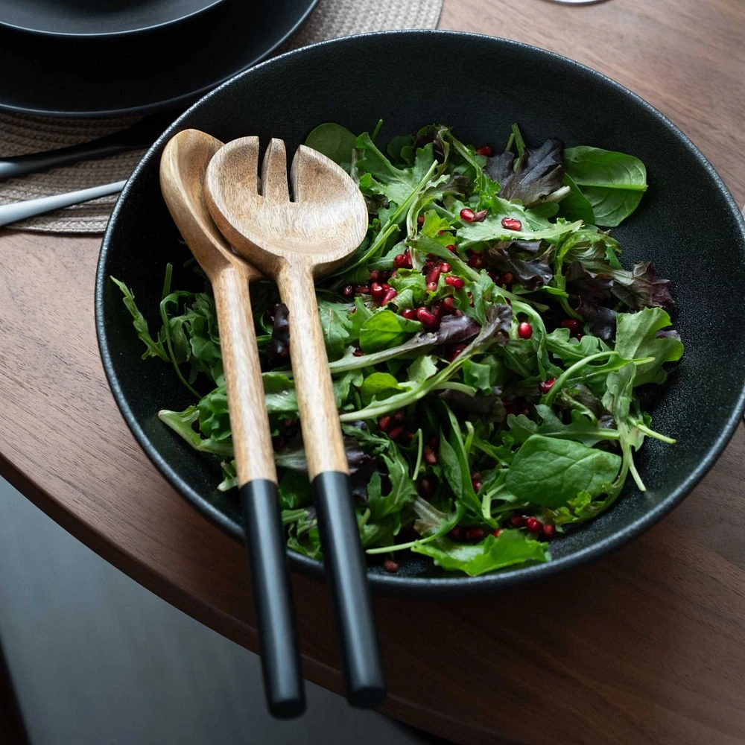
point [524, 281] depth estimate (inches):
26.6
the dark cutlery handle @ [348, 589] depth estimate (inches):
20.5
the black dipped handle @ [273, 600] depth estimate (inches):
20.2
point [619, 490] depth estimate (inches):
24.7
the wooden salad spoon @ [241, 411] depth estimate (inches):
22.8
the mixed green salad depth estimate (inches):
25.2
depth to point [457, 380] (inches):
25.3
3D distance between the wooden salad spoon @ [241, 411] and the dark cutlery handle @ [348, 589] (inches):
4.3
